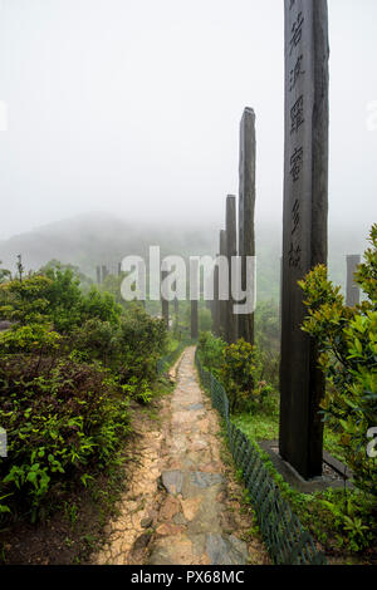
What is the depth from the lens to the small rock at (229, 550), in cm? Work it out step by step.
Edges: (206, 549), (247, 549)
True size across the view ~ 36.5 cm
Size in the image = 247 - 206 = 41 px
Focal length ~ 240 px
Depth = focal length * true size / size in the image = 240 * 36.5 / 41 = 213.7 cm
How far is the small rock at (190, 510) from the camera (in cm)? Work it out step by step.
Edges: (190, 498), (190, 521)
True size across the view ~ 25.1 cm
Size in the image = 521 - 498 = 23 px
Depth = focal length * true size / size in the image = 240 * 25.1 / 23 = 261.9 cm
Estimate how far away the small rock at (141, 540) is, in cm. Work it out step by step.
Edges: (135, 547), (151, 533)
True size across the view ~ 20.0 cm
Size in the image = sqrt((151 - 135)**2 + (547 - 533)**2) = 21 px
Depth = focal length * true size / size in the image = 240 * 20.0 / 21 = 228.6 cm
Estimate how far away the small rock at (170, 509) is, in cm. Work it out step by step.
Edges: (168, 496), (168, 520)
True size across the view ~ 27.0 cm
Size in the image = 520 - 496 = 24 px
Depth = focal length * true size / size in the image = 240 * 27.0 / 24 = 270.0 cm
